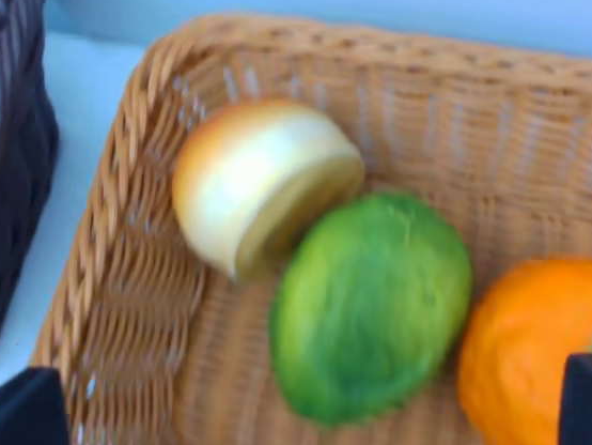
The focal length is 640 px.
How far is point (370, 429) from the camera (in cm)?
25.1
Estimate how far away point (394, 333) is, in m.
0.21
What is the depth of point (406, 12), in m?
0.26
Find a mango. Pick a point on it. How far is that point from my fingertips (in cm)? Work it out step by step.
Where the fingertips would meet: at (315, 395), depth ≈ 12.0 cm
Mango: at (368, 303), depth ≈ 20.8 cm
Forward = object depth − fingertip depth = 20.8 − 12.0 = 8.8 cm
Right of the fingertips ≈ 2.1 cm
Down from the fingertips ≈ -0.7 cm
Distance = √(forward² + right² + down²) = √(8.8² + 2.1² + (-0.7)²) = 9.1 cm
